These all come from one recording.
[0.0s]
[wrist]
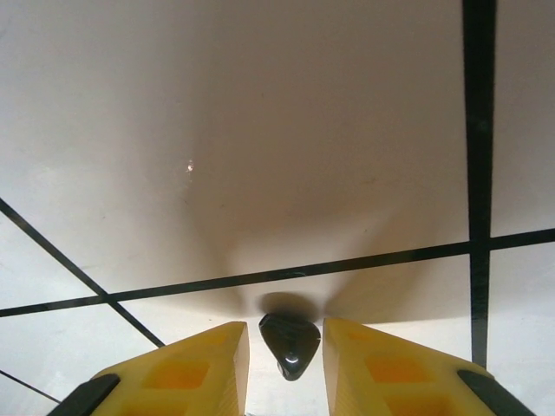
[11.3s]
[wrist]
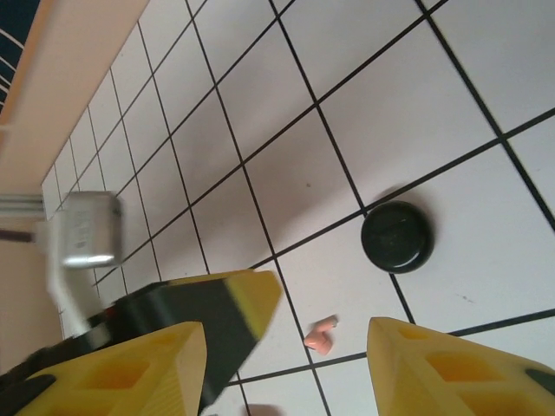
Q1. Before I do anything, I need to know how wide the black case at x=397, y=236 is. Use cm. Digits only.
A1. 4.7

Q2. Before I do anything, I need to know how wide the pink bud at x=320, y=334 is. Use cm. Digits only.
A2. 2.0

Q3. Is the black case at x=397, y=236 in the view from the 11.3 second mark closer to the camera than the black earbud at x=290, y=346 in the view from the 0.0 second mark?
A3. Nope.

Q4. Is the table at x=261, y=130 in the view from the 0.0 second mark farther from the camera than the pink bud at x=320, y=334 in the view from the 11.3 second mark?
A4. Nope.

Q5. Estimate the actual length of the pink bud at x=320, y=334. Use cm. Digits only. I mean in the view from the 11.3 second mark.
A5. 3.0

